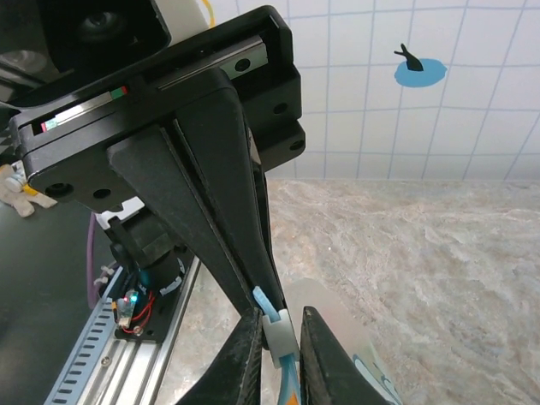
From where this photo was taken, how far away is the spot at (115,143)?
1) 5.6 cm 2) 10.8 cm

2)

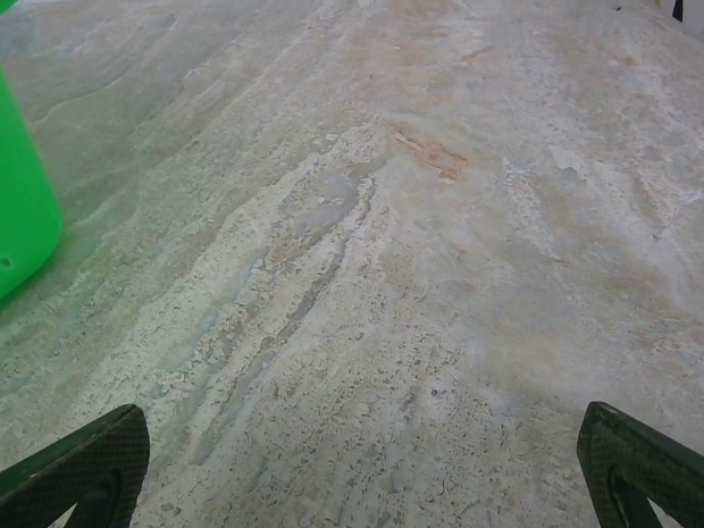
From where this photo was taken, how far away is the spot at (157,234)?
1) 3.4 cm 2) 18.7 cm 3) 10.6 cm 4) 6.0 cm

2)

